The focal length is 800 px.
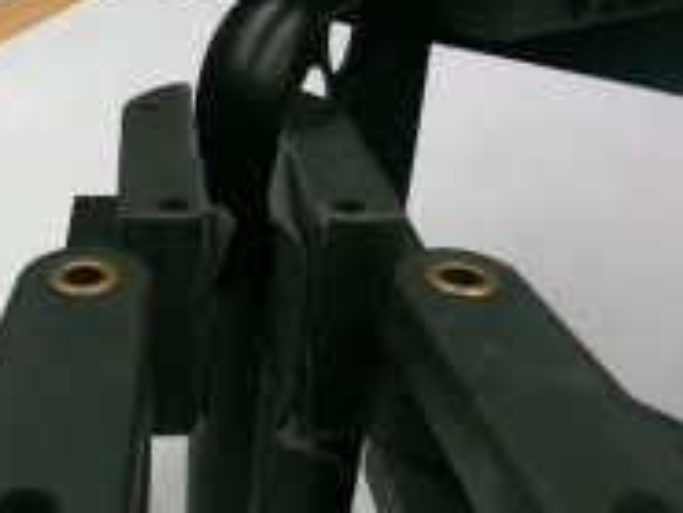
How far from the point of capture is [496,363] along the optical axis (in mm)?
69

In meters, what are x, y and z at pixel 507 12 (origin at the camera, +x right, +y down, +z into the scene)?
(0.027, -0.041, 0.140)

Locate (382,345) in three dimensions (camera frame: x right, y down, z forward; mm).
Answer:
(4, 9, 84)

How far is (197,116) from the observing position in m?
0.100

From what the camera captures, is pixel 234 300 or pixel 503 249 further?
pixel 503 249

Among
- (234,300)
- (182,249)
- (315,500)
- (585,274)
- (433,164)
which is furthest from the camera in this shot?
(433,164)

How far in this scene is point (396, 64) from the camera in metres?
0.136

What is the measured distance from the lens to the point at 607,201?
1.349 feet

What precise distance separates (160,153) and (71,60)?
0.430 meters

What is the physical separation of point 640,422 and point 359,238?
3.1 centimetres

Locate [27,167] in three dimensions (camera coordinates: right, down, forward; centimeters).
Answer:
(-16.0, -4.5, 38.7)

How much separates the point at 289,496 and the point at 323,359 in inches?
2.99

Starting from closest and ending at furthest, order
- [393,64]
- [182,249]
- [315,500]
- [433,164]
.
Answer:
[182,249]
[393,64]
[315,500]
[433,164]

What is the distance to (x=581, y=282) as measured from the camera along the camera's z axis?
1.192 feet

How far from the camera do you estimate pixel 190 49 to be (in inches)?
19.81

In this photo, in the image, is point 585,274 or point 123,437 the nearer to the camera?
point 123,437

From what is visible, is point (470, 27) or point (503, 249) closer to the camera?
point (470, 27)

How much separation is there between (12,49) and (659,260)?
386mm

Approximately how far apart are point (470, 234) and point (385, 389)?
0.988 ft

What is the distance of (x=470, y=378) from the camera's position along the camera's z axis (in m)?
0.067

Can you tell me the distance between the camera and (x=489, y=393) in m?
0.066

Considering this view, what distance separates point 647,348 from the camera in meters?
0.337
